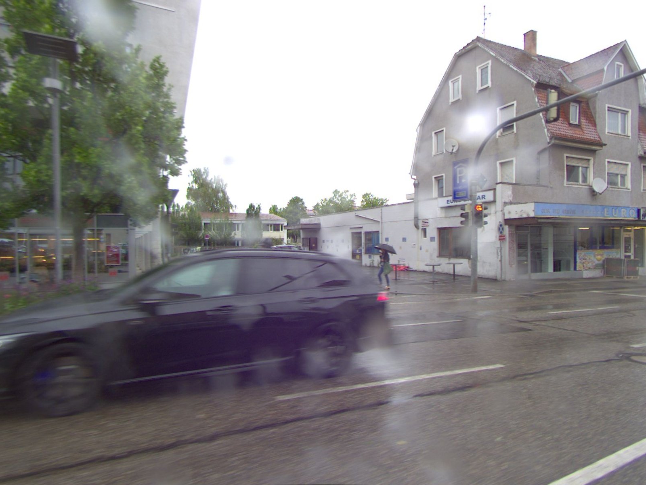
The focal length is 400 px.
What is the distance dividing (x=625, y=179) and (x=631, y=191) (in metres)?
0.84

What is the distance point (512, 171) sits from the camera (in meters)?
21.0

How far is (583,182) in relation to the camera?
2084 centimetres

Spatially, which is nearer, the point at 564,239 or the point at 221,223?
the point at 564,239

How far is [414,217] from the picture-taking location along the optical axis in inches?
929

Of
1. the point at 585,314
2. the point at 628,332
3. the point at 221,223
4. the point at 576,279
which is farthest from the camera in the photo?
the point at 221,223

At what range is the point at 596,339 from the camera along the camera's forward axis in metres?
6.73

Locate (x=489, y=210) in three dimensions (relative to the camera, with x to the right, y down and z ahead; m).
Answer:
(7.84, -1.44, 18.66)

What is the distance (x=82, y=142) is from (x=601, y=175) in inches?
945

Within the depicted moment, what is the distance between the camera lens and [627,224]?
22173 mm

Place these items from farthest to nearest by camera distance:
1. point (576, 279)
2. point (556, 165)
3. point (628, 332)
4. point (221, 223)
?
point (221, 223), point (556, 165), point (576, 279), point (628, 332)

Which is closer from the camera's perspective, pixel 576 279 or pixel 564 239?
pixel 576 279

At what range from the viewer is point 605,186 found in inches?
846

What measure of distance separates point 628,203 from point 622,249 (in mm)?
2628

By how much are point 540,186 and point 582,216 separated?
2.31m

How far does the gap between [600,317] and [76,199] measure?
49.4 feet

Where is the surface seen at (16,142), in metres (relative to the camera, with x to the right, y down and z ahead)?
(-9.92, -3.12, 12.95)

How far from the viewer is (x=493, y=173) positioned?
22.1m

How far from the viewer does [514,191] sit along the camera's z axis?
18464 mm

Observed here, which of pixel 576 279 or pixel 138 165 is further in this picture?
pixel 576 279

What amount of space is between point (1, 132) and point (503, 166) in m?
22.2

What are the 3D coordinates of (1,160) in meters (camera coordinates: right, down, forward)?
(-9.29, -2.27, 11.54)

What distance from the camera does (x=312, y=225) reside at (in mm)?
37458
